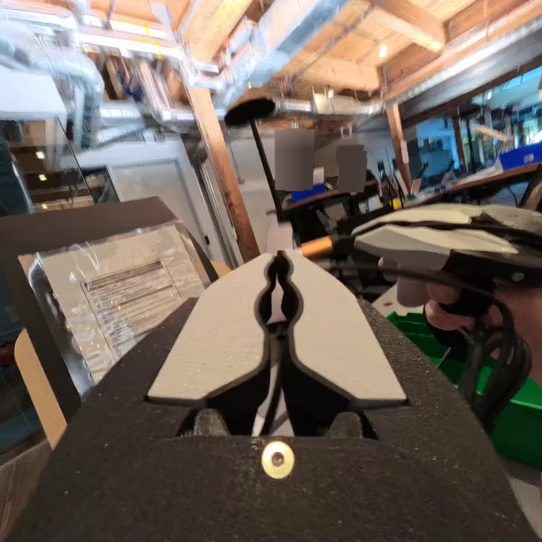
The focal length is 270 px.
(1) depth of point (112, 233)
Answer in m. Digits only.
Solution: 0.50
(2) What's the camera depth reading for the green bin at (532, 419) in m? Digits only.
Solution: 0.29
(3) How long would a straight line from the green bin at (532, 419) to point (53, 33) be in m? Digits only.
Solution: 3.37
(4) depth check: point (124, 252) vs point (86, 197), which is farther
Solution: point (86, 197)
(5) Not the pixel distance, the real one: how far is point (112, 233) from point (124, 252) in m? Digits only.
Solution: 0.06
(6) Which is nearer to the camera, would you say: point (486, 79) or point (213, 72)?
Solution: point (213, 72)
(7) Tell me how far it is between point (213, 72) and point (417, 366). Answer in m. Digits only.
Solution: 3.72
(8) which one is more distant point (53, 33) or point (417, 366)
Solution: point (53, 33)
